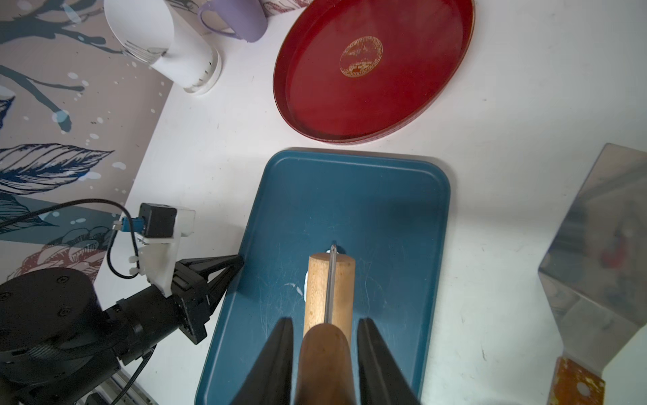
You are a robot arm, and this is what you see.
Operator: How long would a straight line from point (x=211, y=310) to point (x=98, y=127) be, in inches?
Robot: 21.2 inches
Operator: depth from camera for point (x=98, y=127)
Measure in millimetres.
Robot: 535 millimetres
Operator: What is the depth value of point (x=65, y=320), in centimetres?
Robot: 16.5 centimetres
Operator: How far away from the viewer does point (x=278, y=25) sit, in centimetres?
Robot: 47.5 centimetres
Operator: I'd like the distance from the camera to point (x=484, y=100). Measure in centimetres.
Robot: 27.1 centimetres
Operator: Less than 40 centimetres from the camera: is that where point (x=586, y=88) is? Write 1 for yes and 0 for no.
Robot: 1
